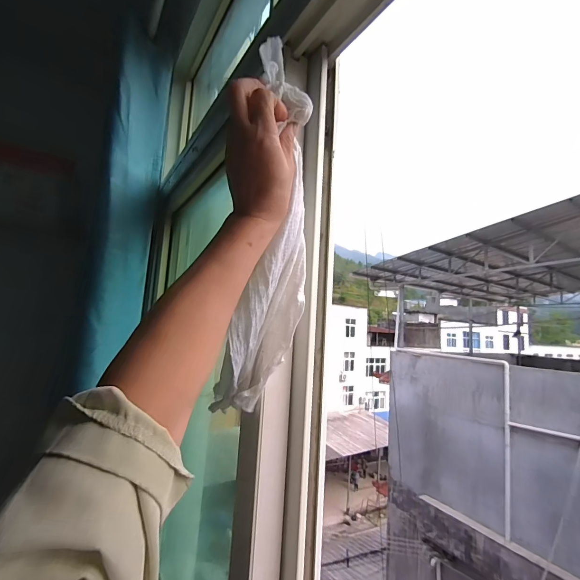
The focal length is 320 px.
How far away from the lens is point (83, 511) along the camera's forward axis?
0.511ft

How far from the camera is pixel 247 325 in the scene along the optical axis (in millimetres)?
353

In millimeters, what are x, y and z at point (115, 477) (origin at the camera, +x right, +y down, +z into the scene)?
(-95, 102, 171)

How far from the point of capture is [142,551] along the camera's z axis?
6.96 inches

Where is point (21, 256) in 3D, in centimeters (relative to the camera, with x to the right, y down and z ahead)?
(-159.7, -20.0, 185.5)

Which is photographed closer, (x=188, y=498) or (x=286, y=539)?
(x=286, y=539)

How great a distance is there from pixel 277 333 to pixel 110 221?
719 mm

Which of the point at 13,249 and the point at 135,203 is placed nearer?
the point at 135,203

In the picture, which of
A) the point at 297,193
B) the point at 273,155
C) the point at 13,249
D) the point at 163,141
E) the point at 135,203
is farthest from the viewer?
the point at 13,249

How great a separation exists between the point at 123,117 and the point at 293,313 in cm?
88.5

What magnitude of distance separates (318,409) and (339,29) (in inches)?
19.27

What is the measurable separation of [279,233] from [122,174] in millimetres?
776

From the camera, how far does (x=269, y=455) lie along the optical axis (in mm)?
385

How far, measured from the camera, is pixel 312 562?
0.379 meters

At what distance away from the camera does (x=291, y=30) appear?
1.332 feet

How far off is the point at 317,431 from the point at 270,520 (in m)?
0.115

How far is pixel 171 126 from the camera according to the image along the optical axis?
1080 mm

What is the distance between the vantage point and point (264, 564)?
0.372 meters

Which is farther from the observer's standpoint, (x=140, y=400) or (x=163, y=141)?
(x=163, y=141)

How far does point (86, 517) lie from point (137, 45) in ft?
4.066

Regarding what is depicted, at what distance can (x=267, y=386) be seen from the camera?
38.5cm

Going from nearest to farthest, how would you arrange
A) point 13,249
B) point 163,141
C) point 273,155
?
point 273,155 < point 163,141 < point 13,249

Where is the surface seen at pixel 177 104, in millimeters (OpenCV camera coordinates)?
(-390, -642, 1086)
